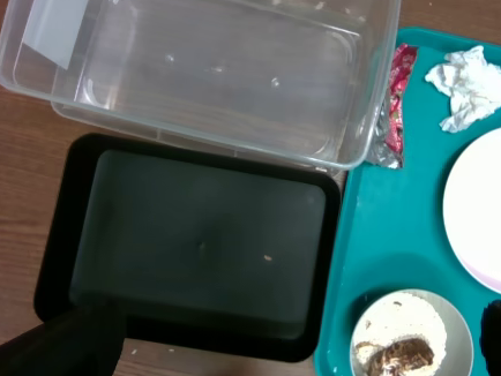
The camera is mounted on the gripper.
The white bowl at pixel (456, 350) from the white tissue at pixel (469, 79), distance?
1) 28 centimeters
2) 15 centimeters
1) 28 centimeters
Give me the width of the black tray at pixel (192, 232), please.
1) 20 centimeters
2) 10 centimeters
1) 20 centimeters
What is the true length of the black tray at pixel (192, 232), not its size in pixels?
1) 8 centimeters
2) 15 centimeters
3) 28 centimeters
3) 28 centimeters
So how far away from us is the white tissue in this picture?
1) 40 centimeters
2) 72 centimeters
1) 40 centimeters
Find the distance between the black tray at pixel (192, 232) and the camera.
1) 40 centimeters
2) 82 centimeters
1) 40 centimeters
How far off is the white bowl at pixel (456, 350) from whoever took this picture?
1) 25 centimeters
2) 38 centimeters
2) 38 centimeters
